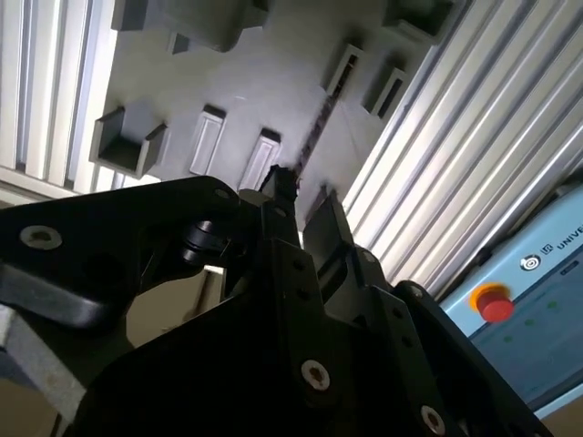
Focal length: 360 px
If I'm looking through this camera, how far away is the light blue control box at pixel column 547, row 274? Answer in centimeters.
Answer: Approx. 33.3 cm.
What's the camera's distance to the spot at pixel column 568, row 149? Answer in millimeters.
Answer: Approx. 303 mm.
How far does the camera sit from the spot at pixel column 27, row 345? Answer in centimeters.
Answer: Approx. 6.1 cm.
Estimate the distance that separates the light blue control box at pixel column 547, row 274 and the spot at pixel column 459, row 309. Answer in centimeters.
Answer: Approx. 8.5 cm.
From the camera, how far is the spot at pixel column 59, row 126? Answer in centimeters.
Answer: Approx. 29.1 cm.
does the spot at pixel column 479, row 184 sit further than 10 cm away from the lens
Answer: Yes.
